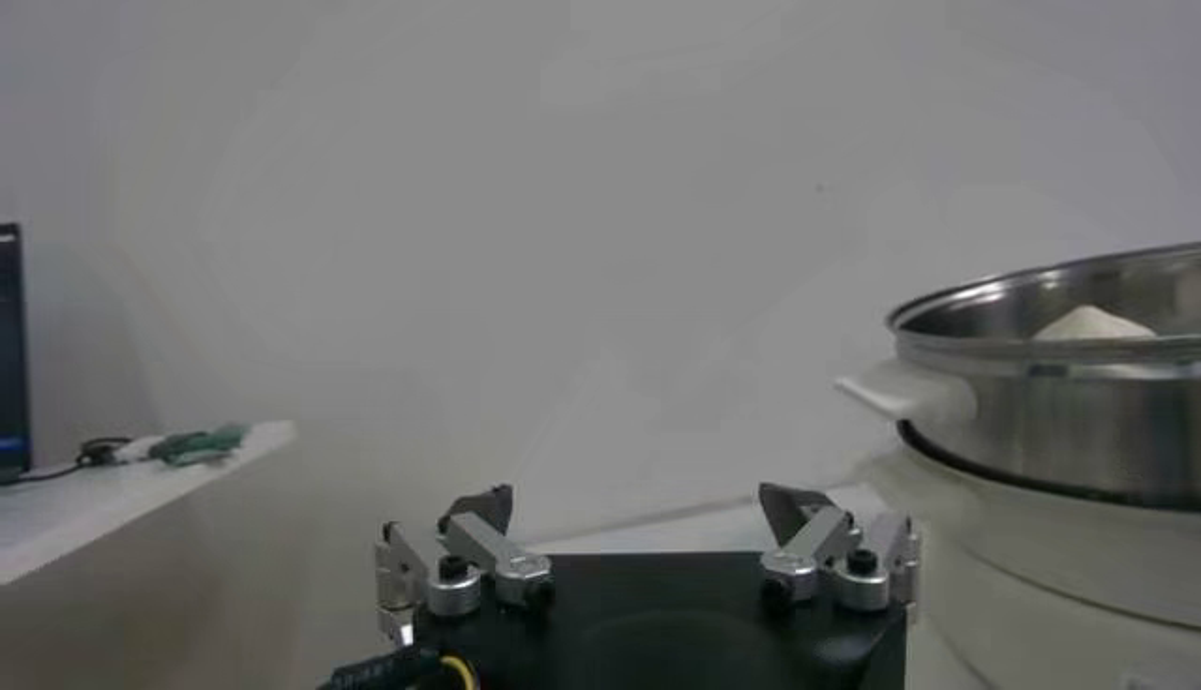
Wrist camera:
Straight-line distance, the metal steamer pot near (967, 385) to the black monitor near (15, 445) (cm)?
About 84.7 centimetres.
